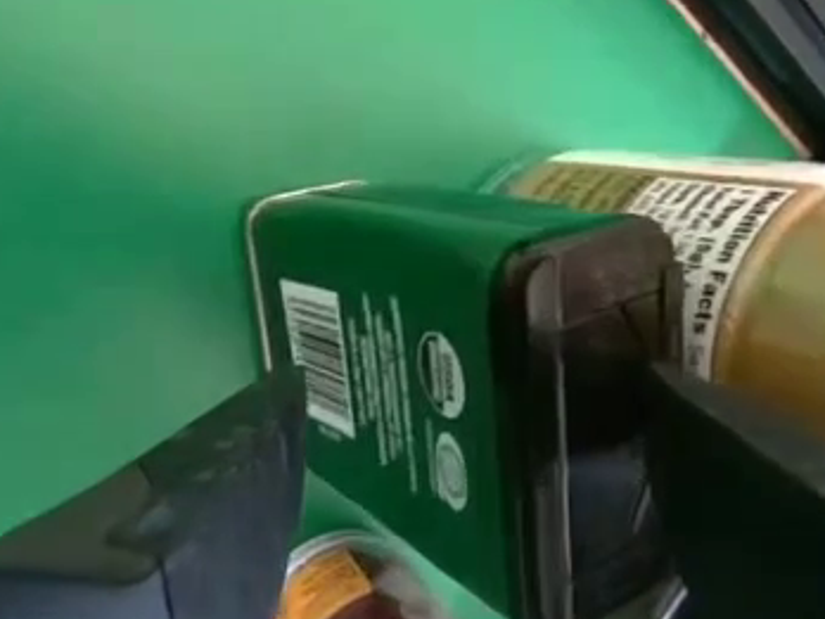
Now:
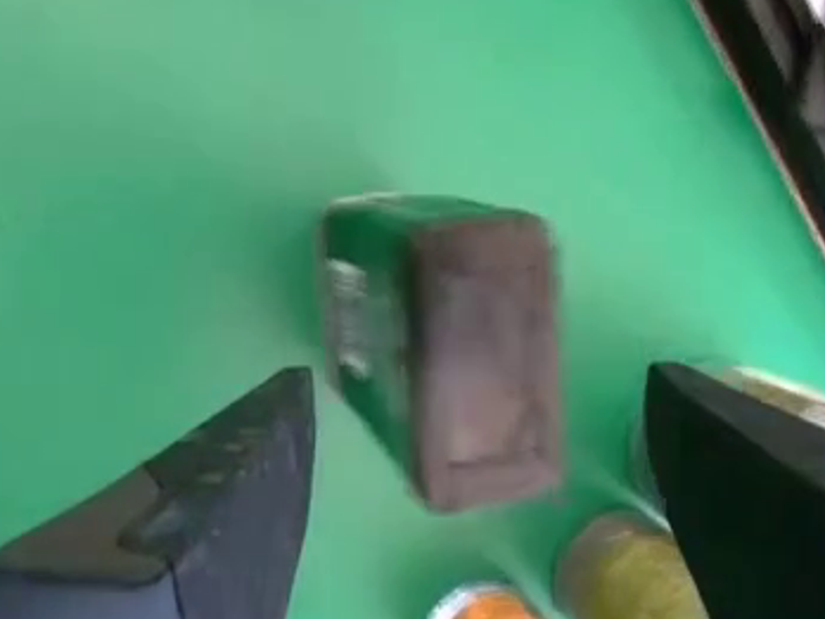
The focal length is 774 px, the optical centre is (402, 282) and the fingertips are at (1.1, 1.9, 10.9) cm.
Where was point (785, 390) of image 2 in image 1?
[625, 168]
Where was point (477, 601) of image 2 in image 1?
[306, 568]
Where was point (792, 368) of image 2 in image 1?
[641, 138]
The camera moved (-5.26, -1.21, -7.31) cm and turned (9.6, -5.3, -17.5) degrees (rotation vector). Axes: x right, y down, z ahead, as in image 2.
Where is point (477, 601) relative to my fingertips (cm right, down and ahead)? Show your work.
Match in image 1: (306, 568)
Lens distortion: small
Without the rotation = (306, 568) rotated by (-9.6, 5.3, 17.5) degrees = (266, 684)
Shift in x = 266 − 477 = -211 px
Pixels from centre = 266 − 402 = -136 px
Depth = (focal length × move right − pixels from centre × move ahead) ÷ shift = (774 × (-5.26) − (-136) × (-7.31)) ÷ (-211) = (-4071.24 − 994.16) ÷ (-211) = -5065.4 ÷ (-211) = 24.0 cm
Right of the camera = (x − centre x) × depth ÷ focal length = (477 − 402) × 24.0 ÷ 774 = 2.3 cm
Down from the camera = (y − centre y) × depth ÷ focal length = (601 − 282) × 24.0 ÷ 774 = 9.9 cm
Offset = (right, down, depth) − fingertips = (2.3, 9.9, 24.0) − (1.1, 1.9, 10.9) = (1.2, 8.0, 13.1) cm
Would closing now pinch that exact spot? no
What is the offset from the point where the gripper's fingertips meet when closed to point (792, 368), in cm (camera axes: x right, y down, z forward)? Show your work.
Match in image 1: (641, 138)
Lens distortion: small
Without the rotation = (641, 138) rotated by (-9.6, 5.3, 17.5) degrees = (732, 356)
Shift in x = 732 − 792 = -60 px
Pixels from centre = 732 − 402 = 330 px
Depth = (focal length × move right − pixels from centre × move ahead) ÷ shift = (774 × (-5.26) − 330 × (-7.31)) ÷ (-60) = (-4071.24 − (-2412.3)) ÷ (-60) = -1658.94 ÷ (-60) = 27.6 cm
Right of the camera = (x − centre x) × depth ÷ focal length = (792 − 402) × 27.6 ÷ 774 = 13.9 cm
Down from the camera = (y − centre y) × depth ÷ focal length = (368 − 282) × 27.6 ÷ 774 = 3.1 cm
Offset = (right, down, depth) − fingertips = (13.9, 3.1, 27.6) − (1.1, 1.9, 10.9) = (12.8, 1.2, 16.7) cm
Would closing now pinch that exact spot? no
